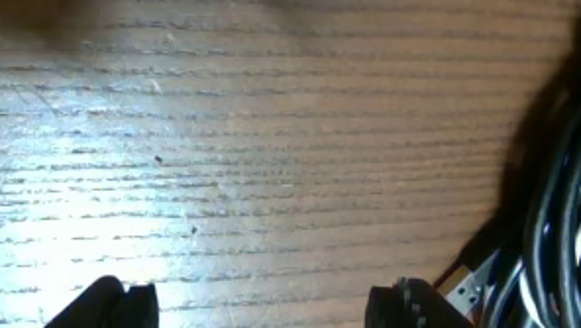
Operator: Quick one: depth of the point at 381,120?
Robot: Approximately 6.1 in
Operator: Check: the point at 191,48 nearer than 8 in to camera?
Robot: Yep
Operator: Which is closer to where the photo was taken from, the point at 132,118 or the point at 470,120?
Robot: The point at 132,118
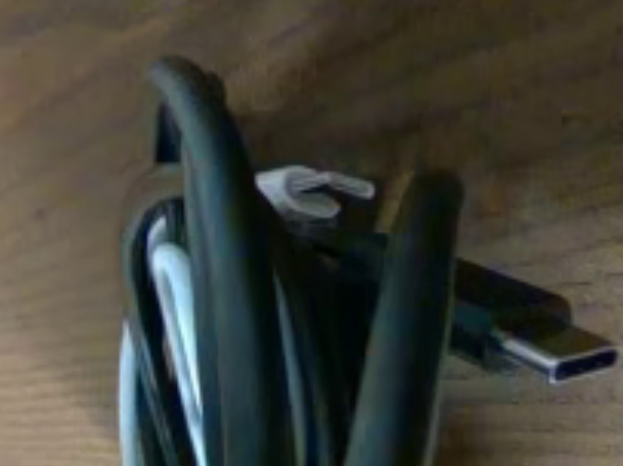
Operator: Quick one: depth of the point at 142,188?
Robot: Approximately 5.7 in
Operator: Check: the point at 329,19 nearer than 10 in to camera?
Robot: Yep
Operator: Which is closer to where the photo was taken from, the point at 280,344 or the point at 406,142?
Robot: The point at 280,344
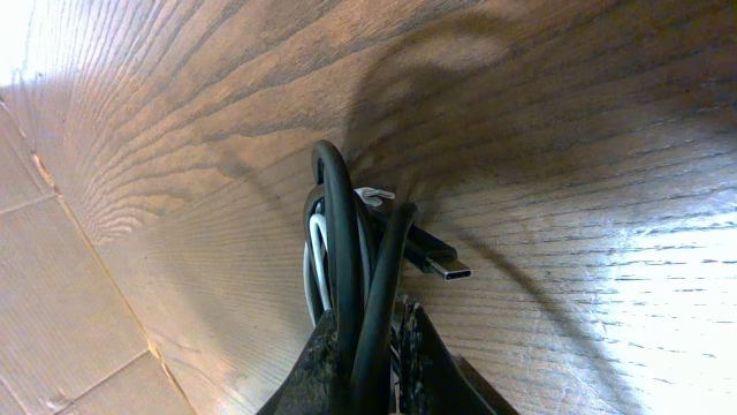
Operator: Quick one: depth of the point at 78,69?
Robot: Approximately 12.1 in
Operator: Check: the point at 711,268 nearer than 1.5 in to camera?
Robot: Nope
Operator: Which is closer to where the photo was taken from, the point at 526,29 or the point at 191,16?
Robot: The point at 526,29
